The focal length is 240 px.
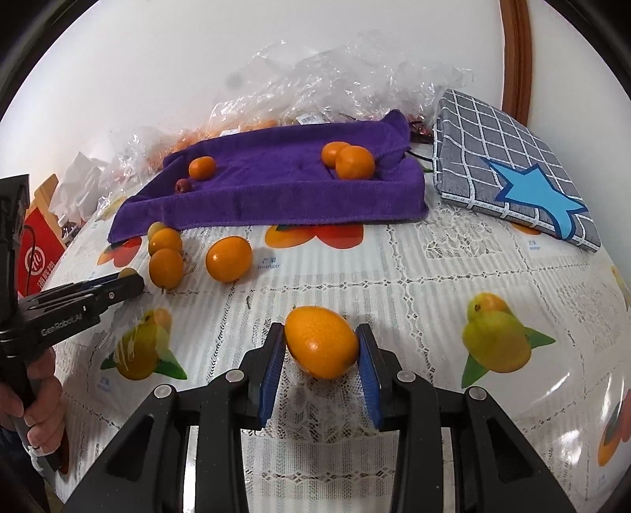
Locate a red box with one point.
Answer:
(38, 245)

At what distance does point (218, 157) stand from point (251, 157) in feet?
0.228

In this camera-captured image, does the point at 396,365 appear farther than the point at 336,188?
No

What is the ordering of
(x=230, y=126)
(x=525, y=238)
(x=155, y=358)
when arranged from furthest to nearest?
(x=230, y=126) → (x=525, y=238) → (x=155, y=358)

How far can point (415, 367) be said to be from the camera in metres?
0.117

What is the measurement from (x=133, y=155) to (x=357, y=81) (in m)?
0.455

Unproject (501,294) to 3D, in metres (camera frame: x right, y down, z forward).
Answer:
(0.133, 0.019, 0.141)

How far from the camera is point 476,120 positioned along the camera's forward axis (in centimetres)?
27.9

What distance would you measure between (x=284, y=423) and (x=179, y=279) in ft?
0.453

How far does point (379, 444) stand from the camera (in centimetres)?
9.1

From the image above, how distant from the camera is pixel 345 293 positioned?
0.158 metres

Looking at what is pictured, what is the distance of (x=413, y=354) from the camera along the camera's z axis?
123 mm

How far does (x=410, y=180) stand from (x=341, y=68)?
1.031 feet

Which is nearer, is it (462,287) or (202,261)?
(462,287)

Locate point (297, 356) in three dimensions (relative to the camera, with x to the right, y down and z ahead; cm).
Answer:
(-1.0, 3.8, 10.0)

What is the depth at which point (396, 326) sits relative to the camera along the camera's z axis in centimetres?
13.7

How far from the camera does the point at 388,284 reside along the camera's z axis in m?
0.159

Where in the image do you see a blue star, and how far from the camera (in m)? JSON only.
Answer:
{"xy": [511, 173], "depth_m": 0.221}

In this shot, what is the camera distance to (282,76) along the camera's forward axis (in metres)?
0.364
